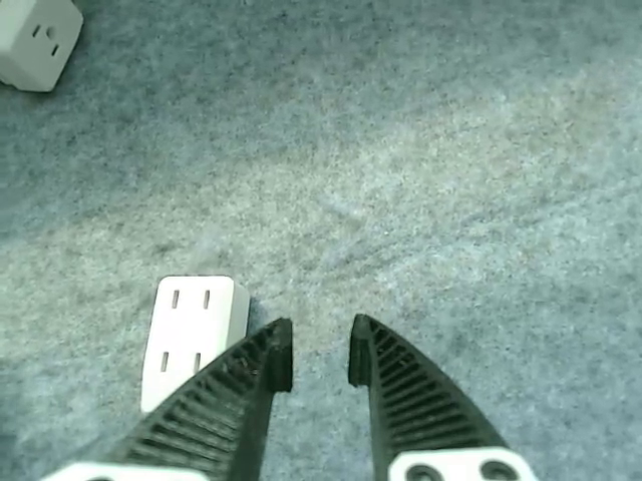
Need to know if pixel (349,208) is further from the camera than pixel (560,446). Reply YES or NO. YES
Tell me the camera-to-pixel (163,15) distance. 23.9 cm
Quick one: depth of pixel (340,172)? 19.8 cm
